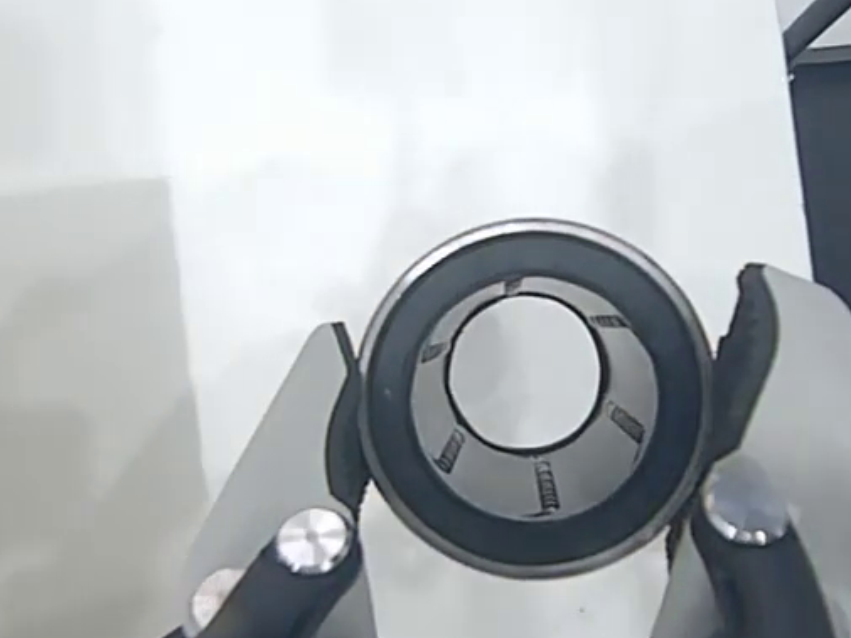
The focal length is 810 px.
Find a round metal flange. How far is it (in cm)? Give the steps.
Pixel: (582, 499)
Endpoints: (535, 221), (535, 576)
Span in pixels = 576 - 221 = 355 px
True span ≈ 5.0 cm
Distance = focal length · true span / span in pixels = 810 · 5.0 / 355 = 11.4 cm
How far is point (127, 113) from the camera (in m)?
0.214
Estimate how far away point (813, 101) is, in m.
0.822
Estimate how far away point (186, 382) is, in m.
0.217
